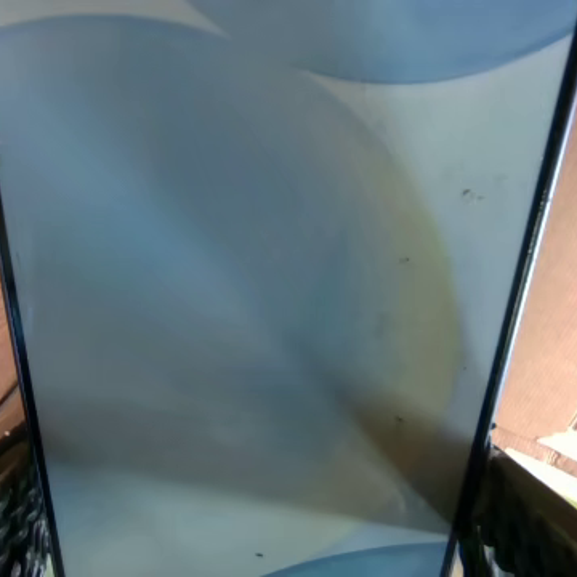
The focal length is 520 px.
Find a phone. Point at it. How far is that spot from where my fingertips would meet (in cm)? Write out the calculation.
Where the fingertips would meet: at (228, 473), depth ≈ 9.5 cm
Phone: at (270, 162), depth ≈ 6.9 cm
Ahead = object depth - fingertip depth = 6.9 - 9.5 = -2.6 cm
Right of the fingertips ≈ 0.6 cm
Down from the fingertips ≈ -5.1 cm
Straight-line distance = √(ahead² + right² + down²) = √((-2.6)² + 0.6² + (-5.1)²) = 5.8 cm
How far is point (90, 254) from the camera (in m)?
0.07
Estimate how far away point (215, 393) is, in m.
0.08
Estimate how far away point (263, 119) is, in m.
0.07
